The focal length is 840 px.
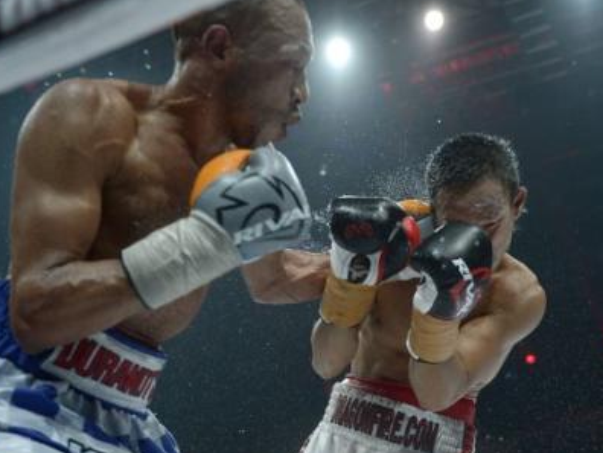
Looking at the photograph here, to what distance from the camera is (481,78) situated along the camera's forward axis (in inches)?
316

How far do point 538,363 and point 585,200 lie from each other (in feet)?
6.31

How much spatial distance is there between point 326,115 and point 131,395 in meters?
6.81

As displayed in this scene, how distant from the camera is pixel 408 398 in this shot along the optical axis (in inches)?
90.4

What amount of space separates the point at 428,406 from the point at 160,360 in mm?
872

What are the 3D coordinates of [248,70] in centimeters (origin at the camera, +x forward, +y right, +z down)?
(167, -10, -31)

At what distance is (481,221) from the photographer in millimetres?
2319

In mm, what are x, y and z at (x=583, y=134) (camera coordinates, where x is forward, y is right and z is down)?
(8950, 3041, -984)

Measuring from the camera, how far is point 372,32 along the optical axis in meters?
7.53

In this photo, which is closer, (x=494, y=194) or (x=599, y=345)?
(x=494, y=194)

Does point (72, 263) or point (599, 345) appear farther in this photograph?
point (599, 345)

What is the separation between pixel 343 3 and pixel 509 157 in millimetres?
5083

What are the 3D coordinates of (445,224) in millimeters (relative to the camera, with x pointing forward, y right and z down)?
(2187, 377, -4)

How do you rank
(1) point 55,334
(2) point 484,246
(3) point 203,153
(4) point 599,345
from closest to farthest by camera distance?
(1) point 55,334, (3) point 203,153, (2) point 484,246, (4) point 599,345

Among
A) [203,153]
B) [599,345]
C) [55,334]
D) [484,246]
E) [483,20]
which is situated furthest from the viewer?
[599,345]

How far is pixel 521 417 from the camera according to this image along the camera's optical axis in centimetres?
929

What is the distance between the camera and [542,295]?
243cm

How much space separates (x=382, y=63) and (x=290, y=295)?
19.4ft

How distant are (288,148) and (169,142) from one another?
659 centimetres

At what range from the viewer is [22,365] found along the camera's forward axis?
1379 mm

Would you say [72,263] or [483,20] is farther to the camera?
[483,20]

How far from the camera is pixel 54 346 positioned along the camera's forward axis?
4.56 ft

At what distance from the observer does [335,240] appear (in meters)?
2.15
